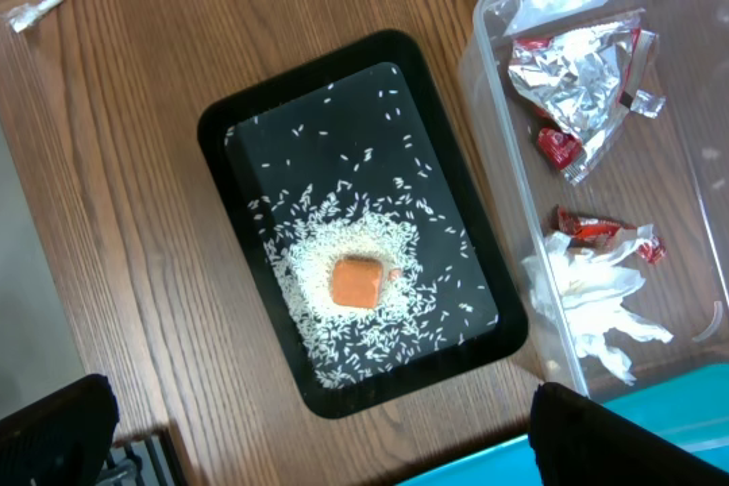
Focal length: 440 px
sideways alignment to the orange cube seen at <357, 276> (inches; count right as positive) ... 1
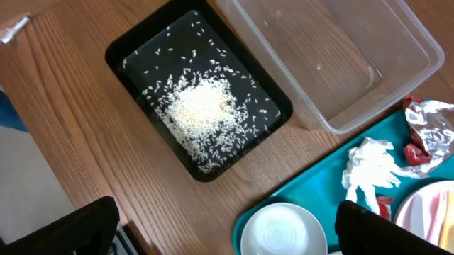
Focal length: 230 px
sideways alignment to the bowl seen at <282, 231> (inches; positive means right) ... 3
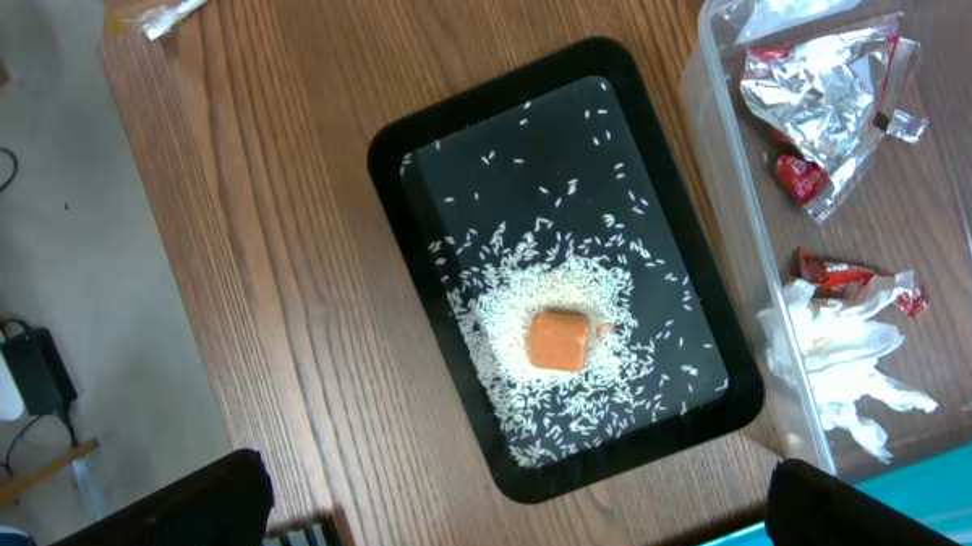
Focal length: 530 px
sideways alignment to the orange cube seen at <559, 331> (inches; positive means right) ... 1
